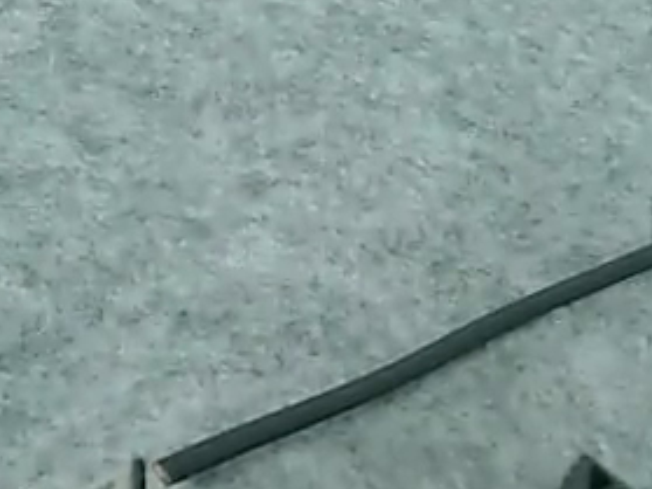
how far the surface at (580,448) from the surface at (223,190)
8.7 centimeters

Give an estimate of the distance between the surface at (52,228) and the surface at (17,317).
2.2 centimeters

Find the depth of the surface at (580,448).
19.8 centimeters

Would you say the surface at (223,190) or the surface at (17,317) is farther from the camera?
The surface at (223,190)

